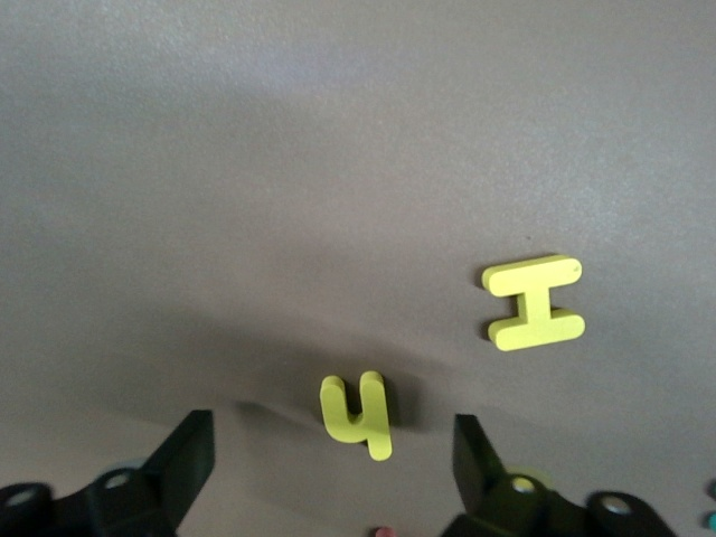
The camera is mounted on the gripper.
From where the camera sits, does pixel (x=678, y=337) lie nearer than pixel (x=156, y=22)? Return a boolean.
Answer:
false
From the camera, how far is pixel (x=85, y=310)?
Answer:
Close to 0.152m.
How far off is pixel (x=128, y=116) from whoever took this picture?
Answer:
0.137m, roughly.
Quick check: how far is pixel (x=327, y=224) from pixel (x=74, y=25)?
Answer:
0.097m or so.
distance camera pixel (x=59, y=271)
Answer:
It's about 0.149m away.
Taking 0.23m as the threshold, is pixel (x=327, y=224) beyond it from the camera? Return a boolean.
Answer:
false
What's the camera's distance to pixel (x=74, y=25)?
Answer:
That's 0.130m.
